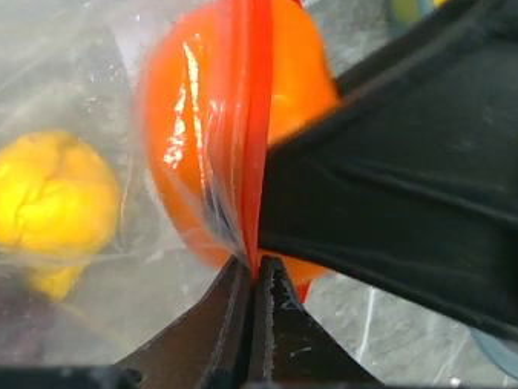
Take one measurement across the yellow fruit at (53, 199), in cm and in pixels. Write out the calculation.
True size ≈ 6.3 cm
Endpoints: (4, 249), (99, 155)
Size in pixels = √((99 - 4)² + (249 - 155)²) = 134 px
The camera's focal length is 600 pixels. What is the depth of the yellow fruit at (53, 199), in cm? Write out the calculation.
Distance from the camera = focal length × true size / size in pixels = 600 × 6.3 / 134 = 28.2 cm
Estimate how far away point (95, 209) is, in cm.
27.8
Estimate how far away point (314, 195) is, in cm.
13.6
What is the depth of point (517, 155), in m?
0.119
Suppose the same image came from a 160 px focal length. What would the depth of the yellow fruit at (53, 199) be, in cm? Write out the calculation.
Distance from the camera = focal length × true size / size in pixels = 160 × 6.3 / 134 = 7.5 cm
